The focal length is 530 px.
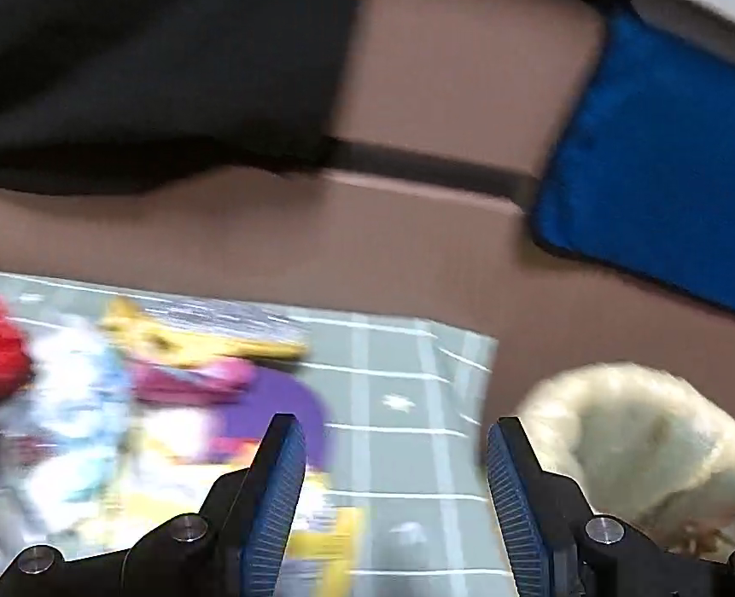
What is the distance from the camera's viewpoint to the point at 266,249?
382mm

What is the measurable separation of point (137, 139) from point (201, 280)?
13.0 cm

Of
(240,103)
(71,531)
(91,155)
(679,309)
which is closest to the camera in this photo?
(71,531)

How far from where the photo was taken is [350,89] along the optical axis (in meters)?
0.312

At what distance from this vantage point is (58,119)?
293 mm

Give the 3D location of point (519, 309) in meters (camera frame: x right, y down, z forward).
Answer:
(0.125, 0.009, 0.420)

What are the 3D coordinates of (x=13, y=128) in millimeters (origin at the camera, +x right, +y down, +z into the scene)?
(-253, -119, 297)

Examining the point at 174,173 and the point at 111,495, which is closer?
the point at 111,495

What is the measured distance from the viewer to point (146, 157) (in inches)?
12.51

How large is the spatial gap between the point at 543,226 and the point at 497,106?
0.093 m

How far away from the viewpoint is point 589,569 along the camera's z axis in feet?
0.224

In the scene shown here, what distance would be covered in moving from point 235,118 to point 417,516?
0.818 ft

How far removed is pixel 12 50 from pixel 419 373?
1.195 ft

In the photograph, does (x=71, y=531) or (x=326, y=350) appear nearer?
(x=71, y=531)

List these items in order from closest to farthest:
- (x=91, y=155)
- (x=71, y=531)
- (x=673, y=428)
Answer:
(x=71, y=531)
(x=91, y=155)
(x=673, y=428)

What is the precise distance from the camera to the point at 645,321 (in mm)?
432

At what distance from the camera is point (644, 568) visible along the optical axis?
0.062 meters

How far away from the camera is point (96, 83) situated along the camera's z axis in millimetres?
284

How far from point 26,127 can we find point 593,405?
0.447 meters

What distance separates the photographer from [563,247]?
1.226 ft

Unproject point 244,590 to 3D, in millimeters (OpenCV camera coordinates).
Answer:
(-19, 44, 69)

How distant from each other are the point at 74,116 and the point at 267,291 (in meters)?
0.196
